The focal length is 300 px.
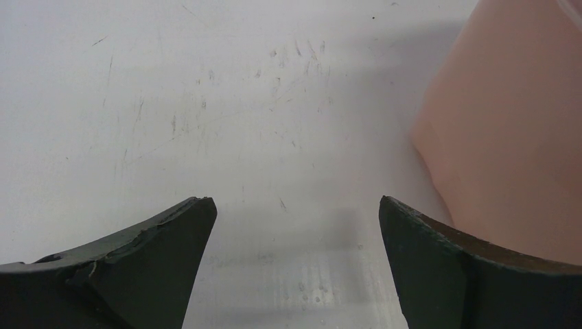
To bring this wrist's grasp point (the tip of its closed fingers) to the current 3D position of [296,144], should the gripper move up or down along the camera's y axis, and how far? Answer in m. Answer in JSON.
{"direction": "up", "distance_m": 0.035}

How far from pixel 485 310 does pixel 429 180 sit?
0.16m

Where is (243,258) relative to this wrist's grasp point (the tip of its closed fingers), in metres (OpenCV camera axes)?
(-0.031, 0.040, 0.041)

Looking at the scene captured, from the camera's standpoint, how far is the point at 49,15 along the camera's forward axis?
0.834ft

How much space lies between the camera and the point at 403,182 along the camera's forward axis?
0.686ft

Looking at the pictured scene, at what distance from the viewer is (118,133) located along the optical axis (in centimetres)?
21.7

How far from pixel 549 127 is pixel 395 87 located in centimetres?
13.2

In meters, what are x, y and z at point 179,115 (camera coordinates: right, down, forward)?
(-0.087, -0.039, 0.223)

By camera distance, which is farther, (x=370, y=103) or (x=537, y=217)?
(x=370, y=103)

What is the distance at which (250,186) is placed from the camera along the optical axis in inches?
8.10

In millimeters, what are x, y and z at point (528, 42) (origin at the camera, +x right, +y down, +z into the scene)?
(93, -50, 117)

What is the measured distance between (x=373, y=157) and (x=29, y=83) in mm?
269

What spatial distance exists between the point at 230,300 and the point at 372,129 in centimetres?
15.2

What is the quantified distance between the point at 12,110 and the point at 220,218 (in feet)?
0.59

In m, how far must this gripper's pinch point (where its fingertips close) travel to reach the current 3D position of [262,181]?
0.06

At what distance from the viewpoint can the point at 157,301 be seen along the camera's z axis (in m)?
0.10

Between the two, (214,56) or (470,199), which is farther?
(214,56)

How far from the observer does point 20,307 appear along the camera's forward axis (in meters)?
0.05

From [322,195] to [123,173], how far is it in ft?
0.46

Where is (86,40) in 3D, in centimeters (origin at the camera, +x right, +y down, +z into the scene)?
(-17.4, -10.6, 24.5)

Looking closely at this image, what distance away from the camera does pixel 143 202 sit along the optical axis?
0.650ft

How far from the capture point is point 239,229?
0.20m

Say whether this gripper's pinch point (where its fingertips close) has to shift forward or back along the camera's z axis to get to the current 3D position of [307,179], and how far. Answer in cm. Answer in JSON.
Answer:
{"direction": "forward", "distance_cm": 5.9}

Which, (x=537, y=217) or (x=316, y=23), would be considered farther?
(x=316, y=23)

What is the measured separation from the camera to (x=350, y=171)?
211 millimetres

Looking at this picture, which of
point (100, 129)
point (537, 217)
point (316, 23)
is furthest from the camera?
point (316, 23)

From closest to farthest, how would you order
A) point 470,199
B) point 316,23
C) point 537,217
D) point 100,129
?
point 537,217 < point 470,199 < point 100,129 < point 316,23
